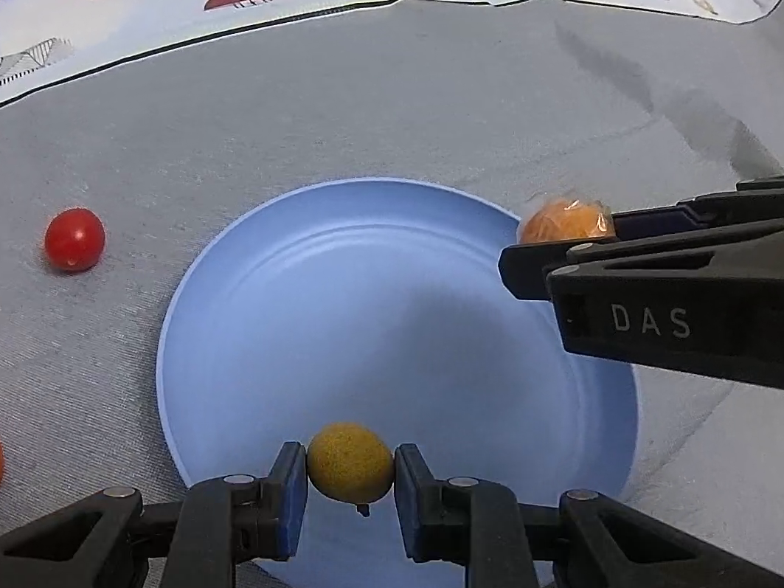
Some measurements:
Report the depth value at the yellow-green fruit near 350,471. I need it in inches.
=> 5.4 inches
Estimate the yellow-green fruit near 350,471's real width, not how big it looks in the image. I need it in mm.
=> 25 millimetres
